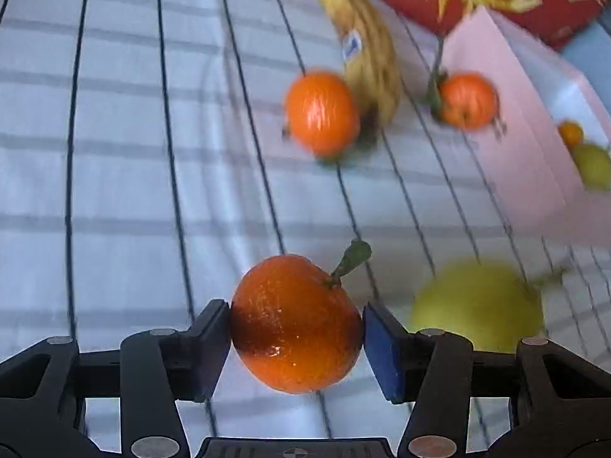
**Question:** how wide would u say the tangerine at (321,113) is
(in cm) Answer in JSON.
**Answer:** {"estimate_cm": 3.6}

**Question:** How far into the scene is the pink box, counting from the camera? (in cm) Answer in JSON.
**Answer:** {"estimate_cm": 29.8}

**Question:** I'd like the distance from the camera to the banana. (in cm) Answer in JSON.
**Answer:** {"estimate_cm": 27.2}

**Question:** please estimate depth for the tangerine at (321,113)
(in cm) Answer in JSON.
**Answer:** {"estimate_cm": 22.9}

